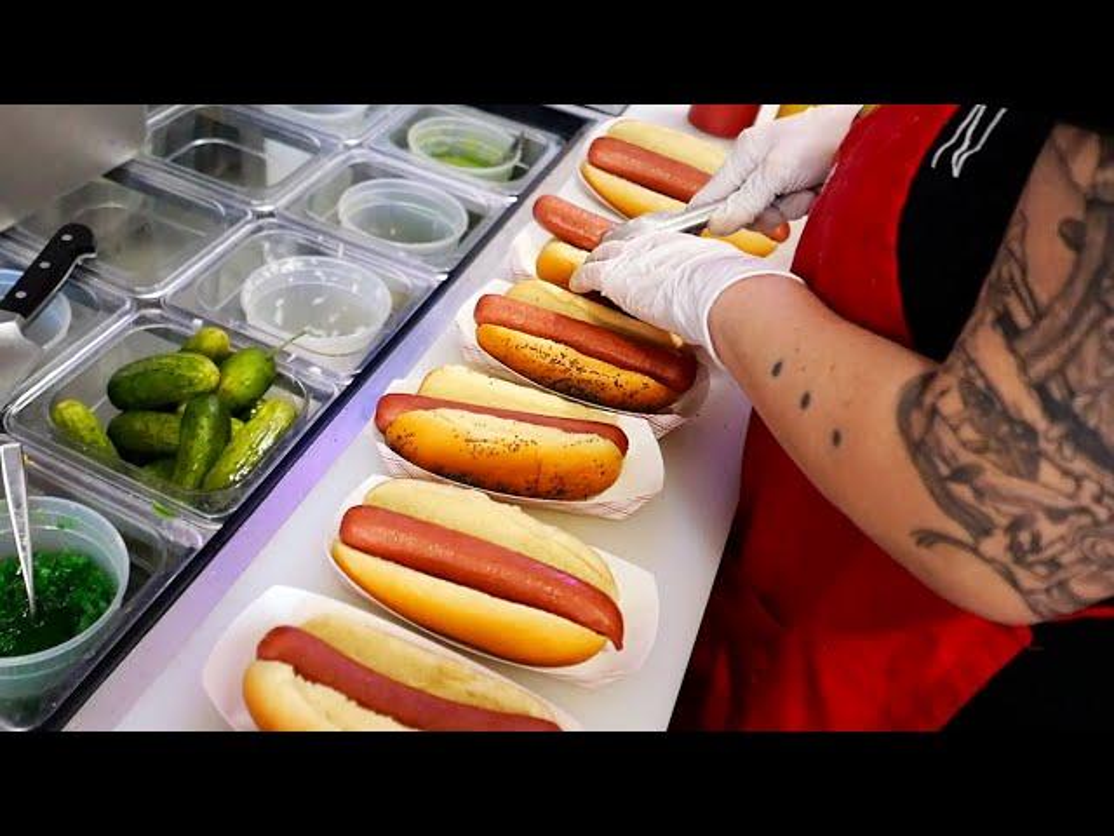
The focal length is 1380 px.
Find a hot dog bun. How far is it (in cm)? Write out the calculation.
Position in the image: (373, 685)
Endpoints: (248, 667), (550, 713)
Apparent size = sqrt((550 - 248)^2 + (713 - 667)^2) = 305 px
True size ≈ 16.0 cm
Depth = focal length * true size / apparent size = 1380 * 16.0 / 305 = 72.4 cm
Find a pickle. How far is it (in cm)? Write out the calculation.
Position in the image: (162, 380)
Endpoints: (108, 392), (220, 370)
Apparent size = sqrt((220 - 108)^2 + (392 - 370)^2) = 114 px
True size ≈ 7.4 cm
Depth = focal length * true size / apparent size = 1380 * 7.4 / 114 = 89.6 cm
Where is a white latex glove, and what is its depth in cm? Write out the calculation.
Position in the image: (669, 279)
Endpoints: (573, 274), (798, 279)
Apparent size = sqrt((798 - 573)^2 + (279 - 274)^2) = 225 px
True size ≈ 14.8 cm
Depth = focal length * true size / apparent size = 1380 * 14.8 / 225 = 90.8 cm
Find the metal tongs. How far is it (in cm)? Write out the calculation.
Position in the image: (662, 223)
Endpoints: (601, 239), (723, 204)
Apparent size = sqrt((723 - 601)^2 + (239 - 204)^2) = 127 px
True size ≈ 9.1 cm
Depth = focal length * true size / apparent size = 1380 * 9.1 / 127 = 98.9 cm
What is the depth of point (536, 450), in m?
0.846
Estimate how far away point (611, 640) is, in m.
0.778
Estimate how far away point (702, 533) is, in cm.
90.0
